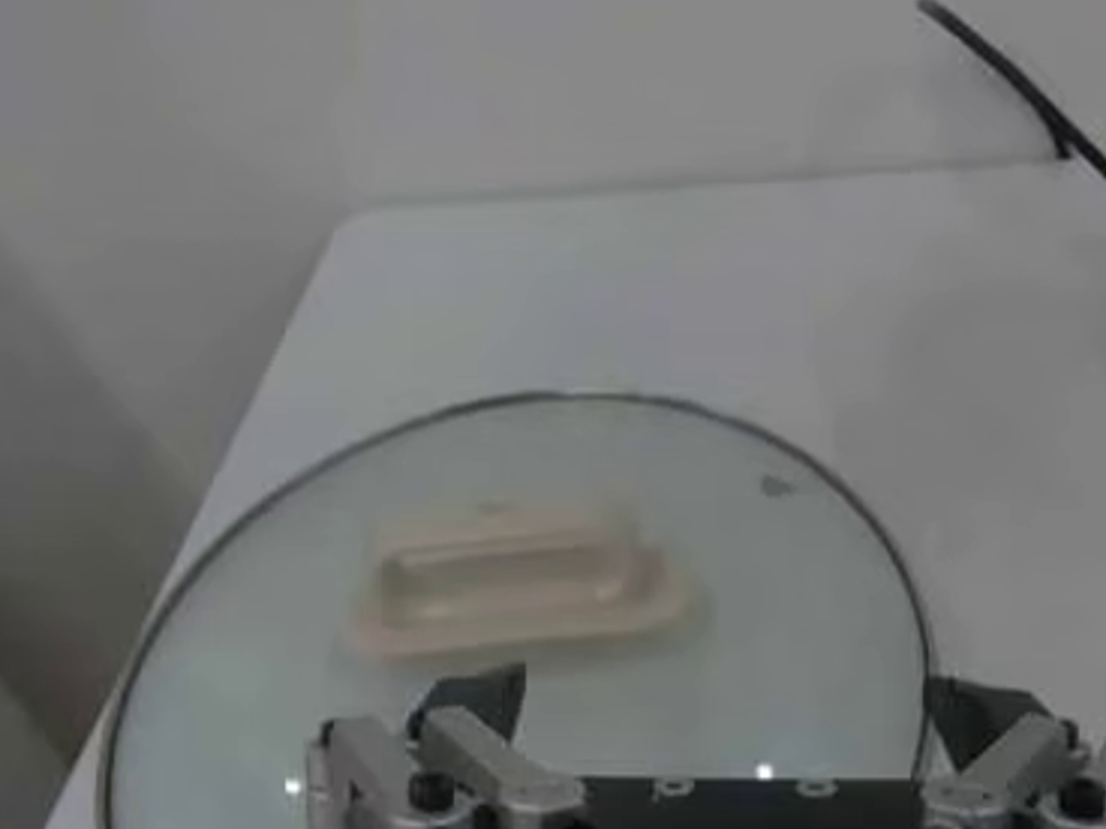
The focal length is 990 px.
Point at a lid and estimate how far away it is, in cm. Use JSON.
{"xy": [767, 683], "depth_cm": 32.6}
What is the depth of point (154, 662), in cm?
35.1
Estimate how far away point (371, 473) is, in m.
0.416
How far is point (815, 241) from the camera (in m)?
0.540
